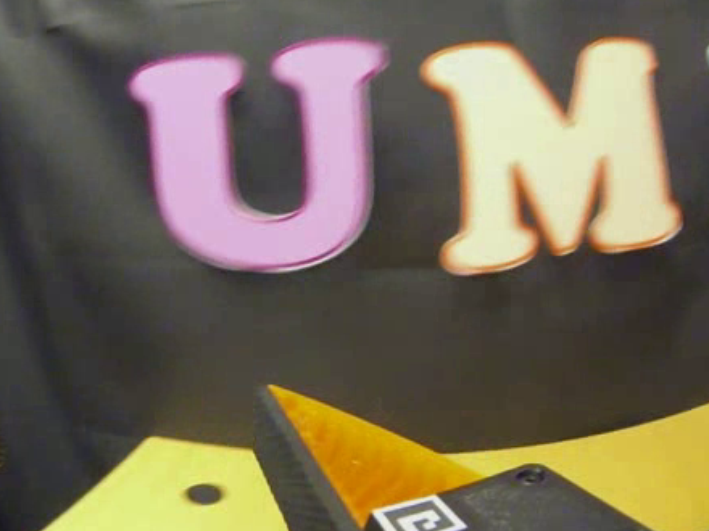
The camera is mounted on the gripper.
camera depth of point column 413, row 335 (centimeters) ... 73.6
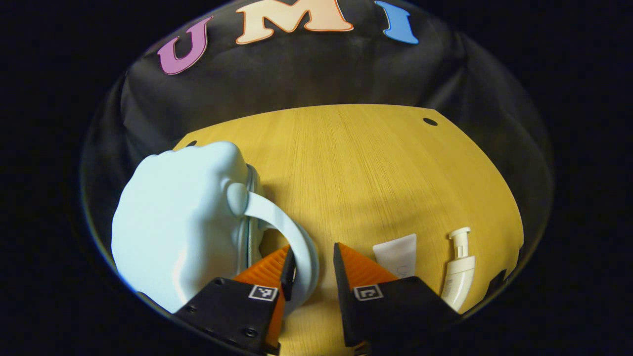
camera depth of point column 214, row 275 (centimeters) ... 9.0
